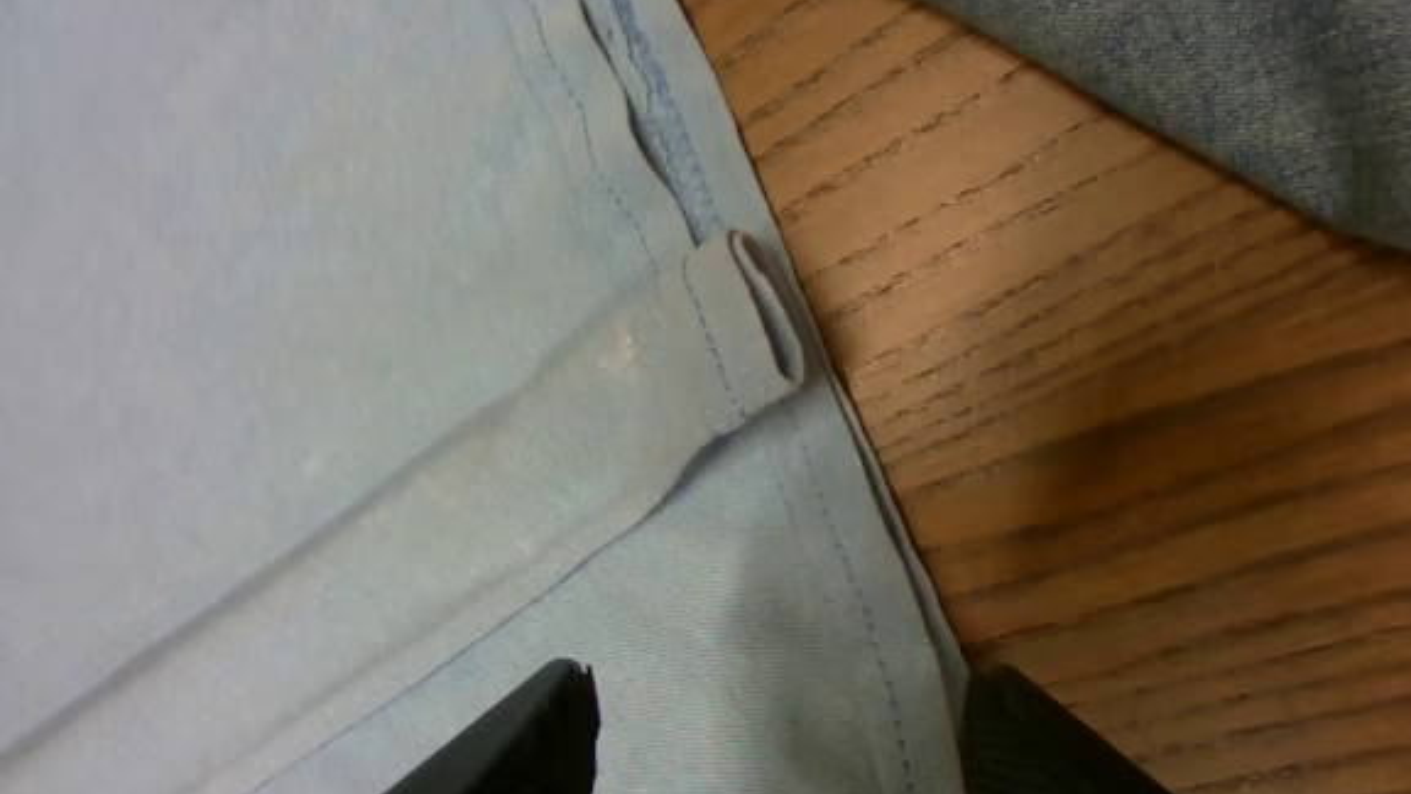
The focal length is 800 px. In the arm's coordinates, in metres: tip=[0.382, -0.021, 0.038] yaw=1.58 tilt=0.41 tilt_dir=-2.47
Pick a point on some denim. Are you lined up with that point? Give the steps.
Denim: at (1368, 86)
Where the gripper would land: (845, 586)
Gap right in the picture ≈ 0.067 m
Gap up in the picture ≈ 0.074 m
Picture right, in the arm's axes = (cos(yaw), sin(yaw)) = (cos(1.58), sin(1.58)) = (-0.009, 1.000)
Picture up, in the arm's axes = (-sin(yaw), cos(yaw)) = (-1.000, -0.009)
Move = gap right * picture right + gap up * picture up = 0.067 * (-0.009, 1.000) + 0.074 * (-1.000, -0.009) = (-0.075, 0.066) m
New position = tip + move = (0.382, -0.021) + (-0.075, 0.066) = (0.307, 0.045) m
Distance to move = sqrt((-0.075)^2 + 0.066^2) = 0.100 m
Lined up (within 0.02 m)? 0.100 >= 0.02, so no
